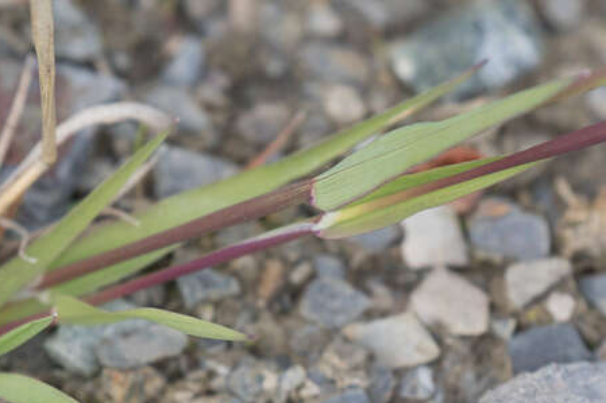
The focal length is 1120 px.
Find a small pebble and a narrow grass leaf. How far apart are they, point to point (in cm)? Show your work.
Small pebble: pixel (396, 340), depth: about 15.9 cm
Narrow grass leaf: pixel (246, 182), depth: about 15.0 cm
Gap across the image: about 3.1 cm
Depth gap = 15.9 - 15.0 = 0.9 cm
Total distance = sqrt(gap across the image^2 + depth gap^2) = sqrt(3.1^2 + 0.9^2) = 3.2 cm
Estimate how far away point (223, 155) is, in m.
0.183
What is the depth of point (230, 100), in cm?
19.0
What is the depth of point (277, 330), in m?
0.161
